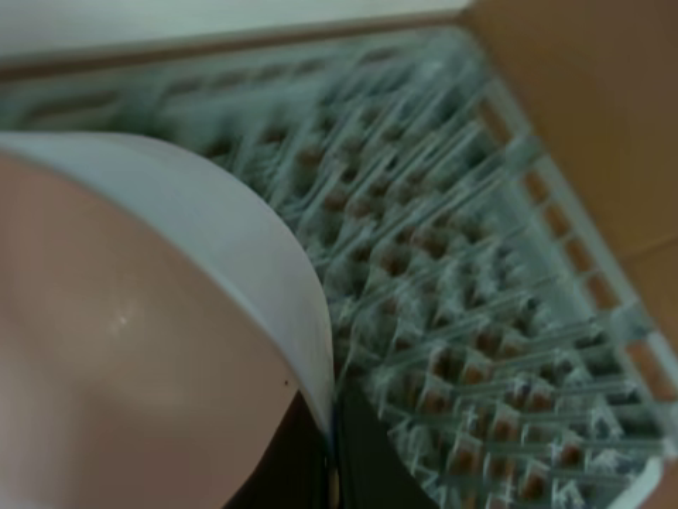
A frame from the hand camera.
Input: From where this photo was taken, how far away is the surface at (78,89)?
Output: 303 mm
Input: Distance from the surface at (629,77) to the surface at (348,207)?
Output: 361 mm
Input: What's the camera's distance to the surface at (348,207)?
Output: 449 mm
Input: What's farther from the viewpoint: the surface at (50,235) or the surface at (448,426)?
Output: the surface at (448,426)
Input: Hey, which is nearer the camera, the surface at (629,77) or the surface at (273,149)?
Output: the surface at (273,149)
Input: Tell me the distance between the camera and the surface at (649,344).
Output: 429 mm
